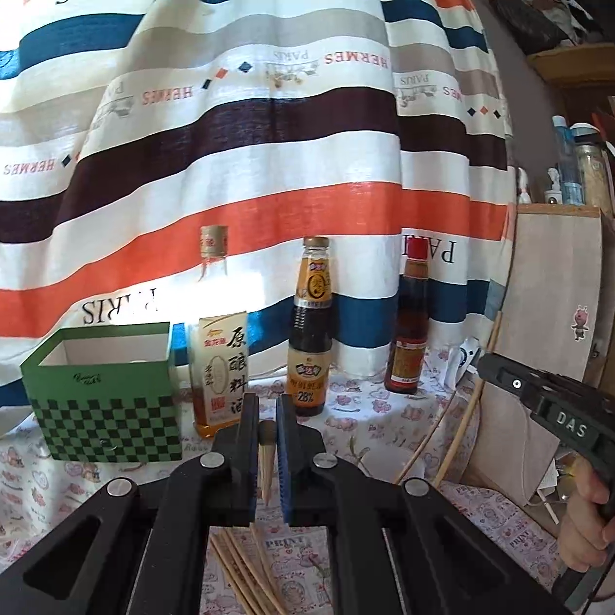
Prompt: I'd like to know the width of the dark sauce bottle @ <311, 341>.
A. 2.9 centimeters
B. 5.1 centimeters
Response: B

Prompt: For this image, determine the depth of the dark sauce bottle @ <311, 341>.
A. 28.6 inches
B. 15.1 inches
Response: B

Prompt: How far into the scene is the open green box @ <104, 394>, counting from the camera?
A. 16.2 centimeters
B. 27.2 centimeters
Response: B

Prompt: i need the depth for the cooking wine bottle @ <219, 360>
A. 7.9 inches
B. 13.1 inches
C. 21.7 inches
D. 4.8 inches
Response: B

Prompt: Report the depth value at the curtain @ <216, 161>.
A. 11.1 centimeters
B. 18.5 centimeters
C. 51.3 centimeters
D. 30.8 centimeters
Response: D

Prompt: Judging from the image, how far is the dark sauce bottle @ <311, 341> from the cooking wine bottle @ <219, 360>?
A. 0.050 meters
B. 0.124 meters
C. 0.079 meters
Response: B

